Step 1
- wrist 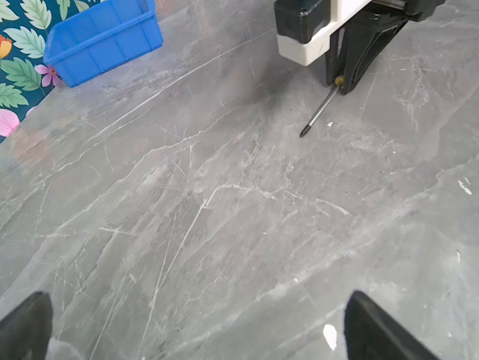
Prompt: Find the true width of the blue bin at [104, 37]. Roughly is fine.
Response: approximately 194 mm

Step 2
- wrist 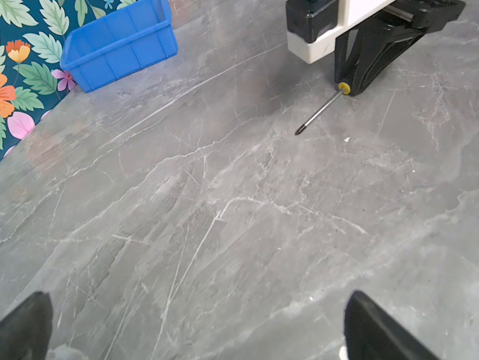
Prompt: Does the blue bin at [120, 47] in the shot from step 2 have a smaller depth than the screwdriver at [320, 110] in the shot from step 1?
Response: nope

